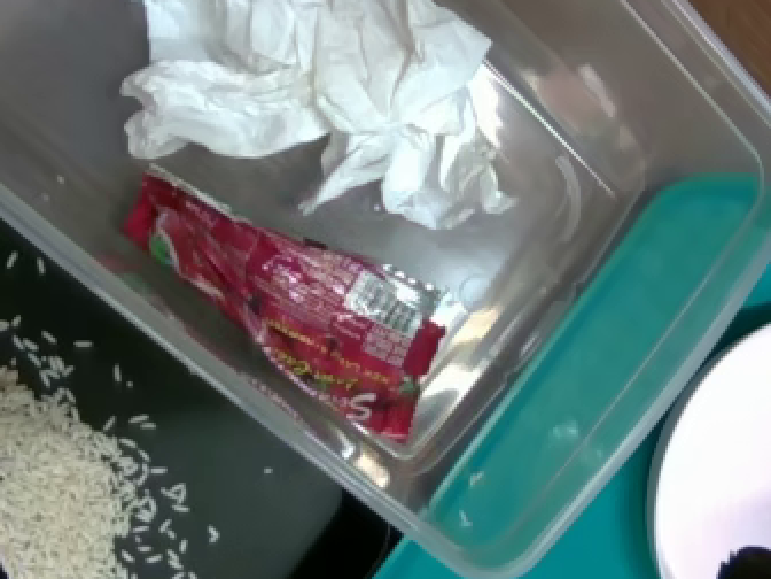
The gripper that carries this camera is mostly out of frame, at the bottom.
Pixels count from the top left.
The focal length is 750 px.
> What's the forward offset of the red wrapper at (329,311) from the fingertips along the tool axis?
0.203 m.
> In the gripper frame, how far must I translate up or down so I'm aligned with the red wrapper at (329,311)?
Down by 0.061 m.
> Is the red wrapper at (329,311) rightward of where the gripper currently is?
No.
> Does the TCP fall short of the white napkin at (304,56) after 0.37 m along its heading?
No.
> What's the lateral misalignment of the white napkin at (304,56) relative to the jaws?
Left by 0.022 m.
